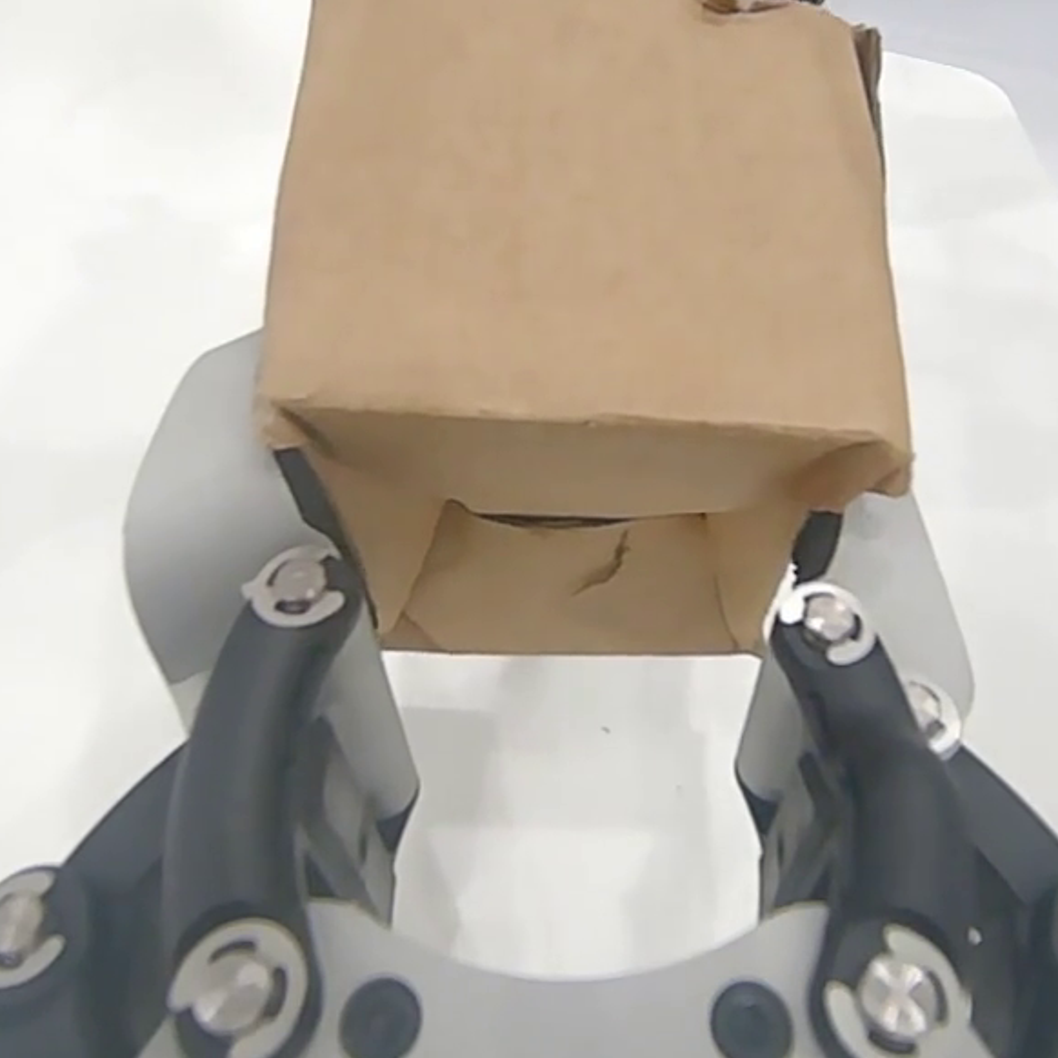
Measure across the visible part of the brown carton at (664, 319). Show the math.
Actual span: about 7.2 cm
Edge pixels: (267, 295), (897, 334)
Apparent span = sqrt((897 - 267)^2 + (334 - 295)^2) = 631 px
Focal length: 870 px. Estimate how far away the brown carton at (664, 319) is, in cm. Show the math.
Depth = focal length * actual span / apparent span = 870 * 7.2 / 631 = 9.9 cm
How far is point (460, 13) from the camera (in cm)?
11.4
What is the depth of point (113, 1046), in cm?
6.5
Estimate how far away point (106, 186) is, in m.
0.357
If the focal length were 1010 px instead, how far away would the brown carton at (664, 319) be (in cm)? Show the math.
Depth = focal length * actual span / apparent span = 1010 * 7.2 / 631 = 11.5 cm
